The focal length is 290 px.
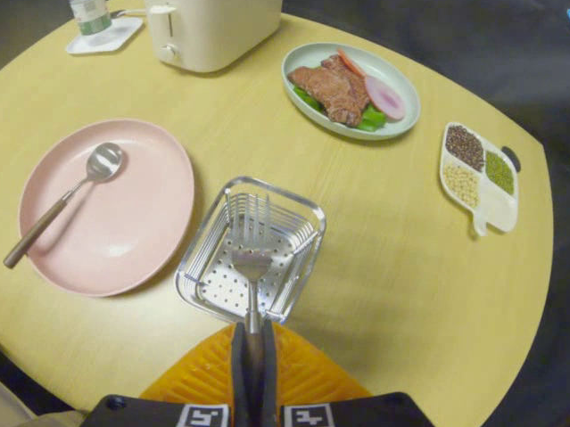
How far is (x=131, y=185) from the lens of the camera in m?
0.280

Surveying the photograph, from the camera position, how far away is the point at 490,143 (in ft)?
1.197

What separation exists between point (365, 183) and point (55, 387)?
0.456 metres

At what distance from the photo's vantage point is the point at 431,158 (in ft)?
1.161

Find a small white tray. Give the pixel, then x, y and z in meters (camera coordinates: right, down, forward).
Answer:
(108,40), at (-0.312, -0.366, 0.367)

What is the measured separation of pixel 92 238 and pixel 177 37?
29.5 centimetres

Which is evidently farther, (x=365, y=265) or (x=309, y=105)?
(x=309, y=105)

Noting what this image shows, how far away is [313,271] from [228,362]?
0.621 feet

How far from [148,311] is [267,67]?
0.394 m

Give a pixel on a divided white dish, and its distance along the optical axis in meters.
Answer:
(498,214), 0.317 meters

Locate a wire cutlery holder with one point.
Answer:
(217, 285)

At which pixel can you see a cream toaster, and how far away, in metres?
[212, 13], 0.250 metres

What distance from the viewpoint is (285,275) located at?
10.58 inches

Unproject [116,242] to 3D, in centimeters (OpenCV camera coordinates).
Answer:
(-16.9, 3.5, 25.9)

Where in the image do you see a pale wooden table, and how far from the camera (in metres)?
(395, 272), 0.292 metres

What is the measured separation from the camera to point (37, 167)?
236mm

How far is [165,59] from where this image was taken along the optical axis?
0.327m

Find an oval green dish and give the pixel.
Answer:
(408, 111)

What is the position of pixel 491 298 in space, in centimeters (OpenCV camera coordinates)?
(26.9, 12.3, 29.0)

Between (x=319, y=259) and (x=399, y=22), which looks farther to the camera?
(x=399, y=22)

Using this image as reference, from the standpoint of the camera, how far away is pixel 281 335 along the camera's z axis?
0.126 metres

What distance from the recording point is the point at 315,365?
0.099 metres

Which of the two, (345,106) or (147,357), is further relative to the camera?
(345,106)
